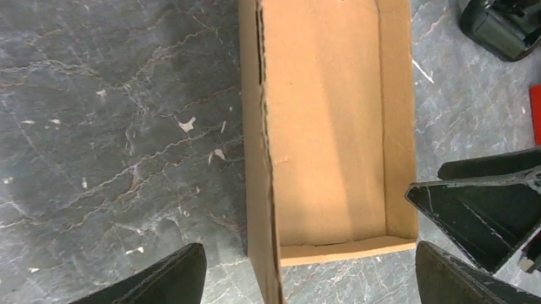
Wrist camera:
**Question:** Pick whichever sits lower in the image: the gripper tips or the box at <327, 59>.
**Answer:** The gripper tips

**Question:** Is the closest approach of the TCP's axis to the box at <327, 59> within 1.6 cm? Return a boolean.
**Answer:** False

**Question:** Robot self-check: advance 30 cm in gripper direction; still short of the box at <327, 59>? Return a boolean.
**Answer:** False

